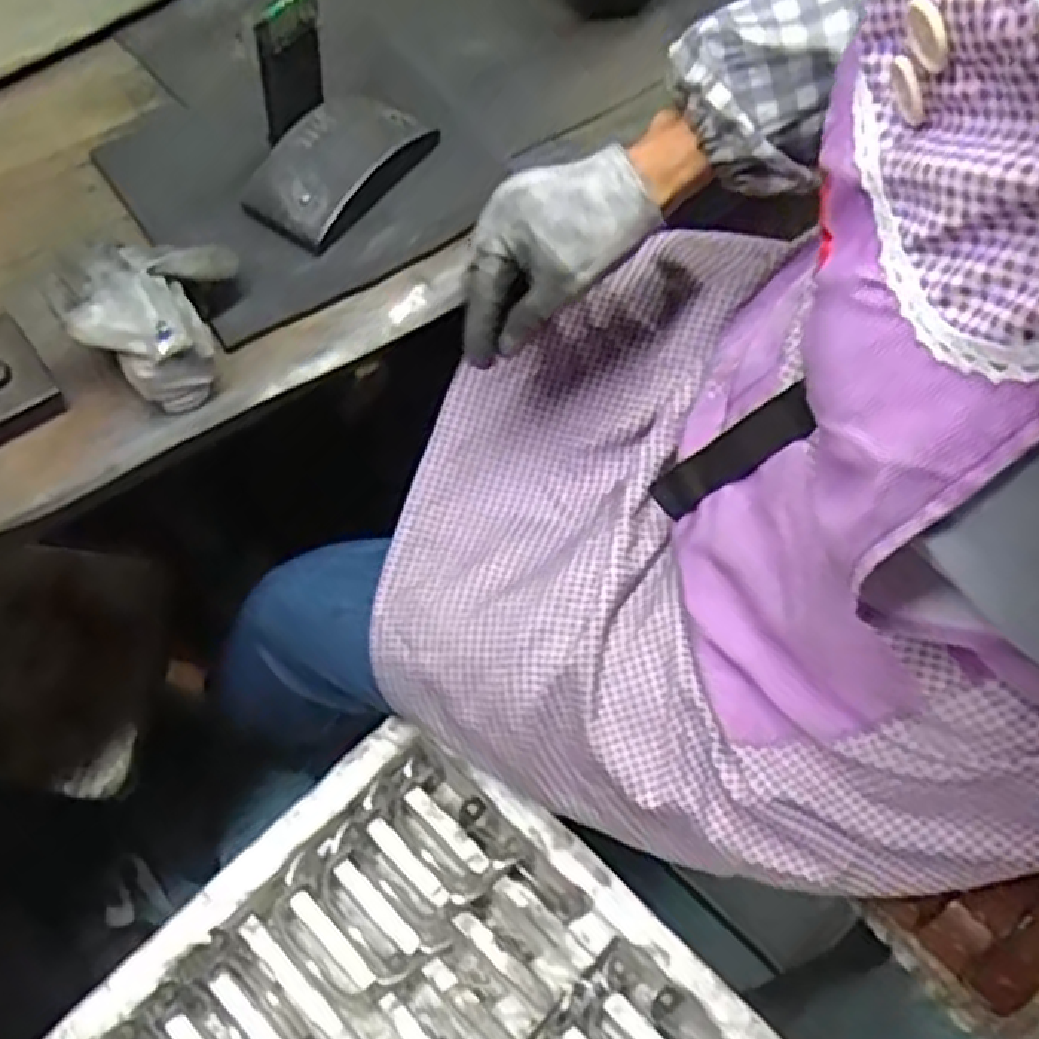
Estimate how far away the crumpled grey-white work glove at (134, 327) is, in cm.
54.0
